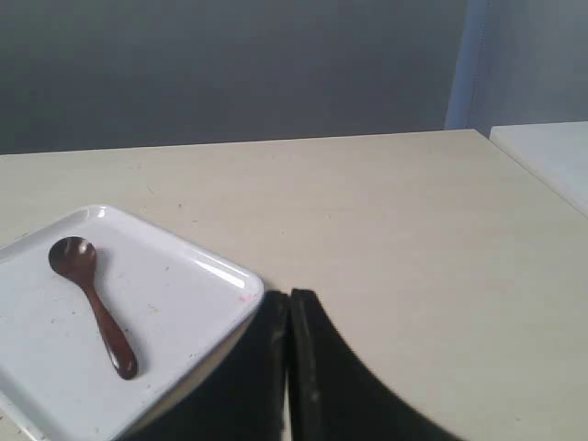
Prompt: What distance separates the tray seen at (x=175, y=303) from the camera?
Response: 389 millimeters

Prompt: I'd like the distance from the camera to the spoon seen at (x=92, y=303).
Response: 378 millimeters

Prompt: Which lies at the greater depth: the spot at pixel (x=517, y=70) or the spot at pixel (x=318, y=170)?
Response: the spot at pixel (x=517, y=70)

Prompt: What distance separates the spot at pixel (x=287, y=26) from the camera?
Response: 794 millimeters

Prompt: depth from camera for the spot at pixel (x=399, y=210)
Response: 517 millimeters

Prompt: distance the tray seen at (x=175, y=303) and the spoon seen at (x=92, y=303)
Response: 66 millimeters

Prompt: From the camera's point of view, is the spot at pixel (x=372, y=62) or the spot at pixel (x=303, y=304) farther away?
Response: the spot at pixel (x=372, y=62)

